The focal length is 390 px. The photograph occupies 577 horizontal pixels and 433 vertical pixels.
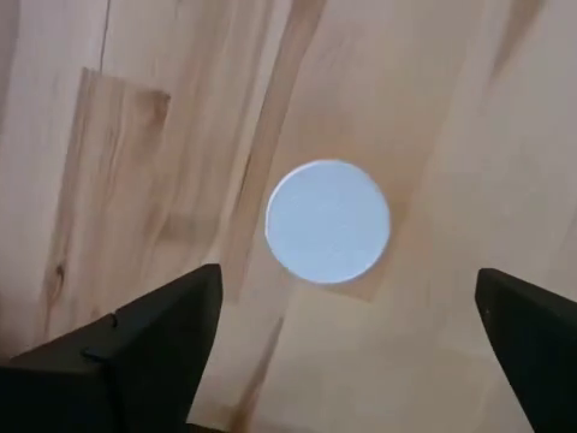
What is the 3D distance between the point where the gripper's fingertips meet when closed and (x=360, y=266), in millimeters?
34

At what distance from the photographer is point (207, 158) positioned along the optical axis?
200 millimetres

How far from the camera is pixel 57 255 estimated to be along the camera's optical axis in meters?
0.215

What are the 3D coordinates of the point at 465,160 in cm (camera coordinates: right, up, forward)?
(9.2, 2.9, 19.5)

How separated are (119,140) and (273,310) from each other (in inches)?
4.67

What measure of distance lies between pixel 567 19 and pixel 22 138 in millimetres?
275

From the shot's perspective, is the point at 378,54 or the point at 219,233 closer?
the point at 378,54

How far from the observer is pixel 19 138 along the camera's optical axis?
20.2cm

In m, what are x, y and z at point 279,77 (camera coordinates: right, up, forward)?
(-0.004, 0.068, 0.191)

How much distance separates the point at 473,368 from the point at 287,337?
0.365ft

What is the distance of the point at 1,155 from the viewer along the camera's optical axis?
205 millimetres

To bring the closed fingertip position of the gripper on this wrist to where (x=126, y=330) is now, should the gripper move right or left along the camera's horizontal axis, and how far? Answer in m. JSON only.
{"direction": "left", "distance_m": 0.047}

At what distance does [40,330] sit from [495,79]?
0.276 metres

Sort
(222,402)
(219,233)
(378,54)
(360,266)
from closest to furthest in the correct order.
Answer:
(360,266)
(378,54)
(219,233)
(222,402)

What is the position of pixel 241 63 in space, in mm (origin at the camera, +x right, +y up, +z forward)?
(-22, 74, 190)

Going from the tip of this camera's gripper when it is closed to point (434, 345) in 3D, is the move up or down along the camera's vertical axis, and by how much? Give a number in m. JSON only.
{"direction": "down", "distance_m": 0.055}

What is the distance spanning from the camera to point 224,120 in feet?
0.644

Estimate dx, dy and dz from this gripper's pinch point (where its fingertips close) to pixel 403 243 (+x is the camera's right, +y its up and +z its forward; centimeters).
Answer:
(4.3, 0.5, 9.7)

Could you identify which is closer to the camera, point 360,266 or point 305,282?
point 360,266

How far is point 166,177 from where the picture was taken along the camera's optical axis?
203mm

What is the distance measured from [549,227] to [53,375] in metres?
0.228

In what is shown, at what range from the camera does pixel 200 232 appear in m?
0.209

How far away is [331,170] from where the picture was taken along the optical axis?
0.138 meters

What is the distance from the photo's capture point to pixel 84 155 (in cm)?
20.3

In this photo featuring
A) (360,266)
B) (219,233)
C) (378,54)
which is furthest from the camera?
(219,233)

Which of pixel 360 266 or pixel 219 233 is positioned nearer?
pixel 360 266

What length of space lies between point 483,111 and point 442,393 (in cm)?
16.3
